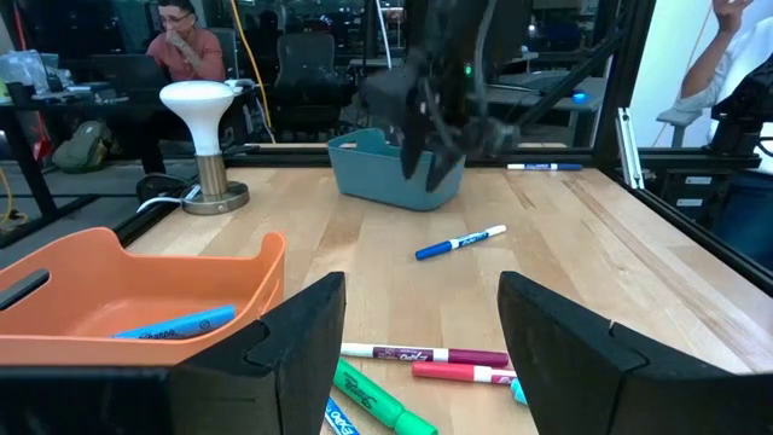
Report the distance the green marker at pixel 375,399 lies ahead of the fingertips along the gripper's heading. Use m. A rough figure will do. 0.11 metres
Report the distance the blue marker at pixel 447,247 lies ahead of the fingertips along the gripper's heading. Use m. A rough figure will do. 0.33 metres
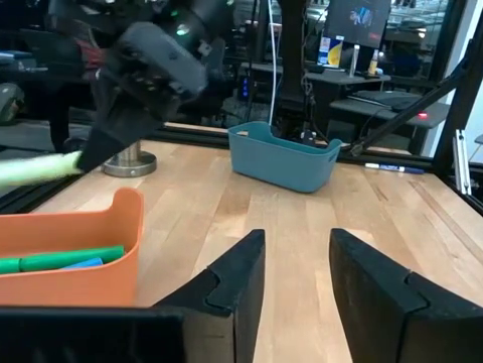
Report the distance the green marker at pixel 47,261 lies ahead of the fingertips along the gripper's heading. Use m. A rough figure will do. 0.19 metres
